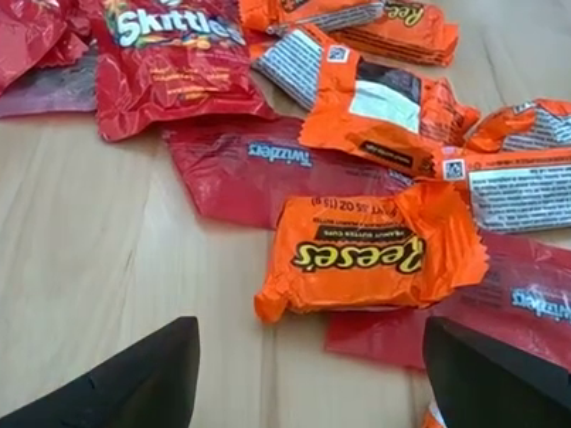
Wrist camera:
Q1. To stop the red candy packet near x=549, y=305 from being pushed sideways into the orange packet near x=369, y=252, which side of the red candy packet near x=549, y=305 should a stopper go on, left or right, as the camera sees it?
A1. left

Q2. From the camera's view, which side of the gripper, right or left, is opposite the side the red candy packet near x=549, y=305 is on?
A2. left

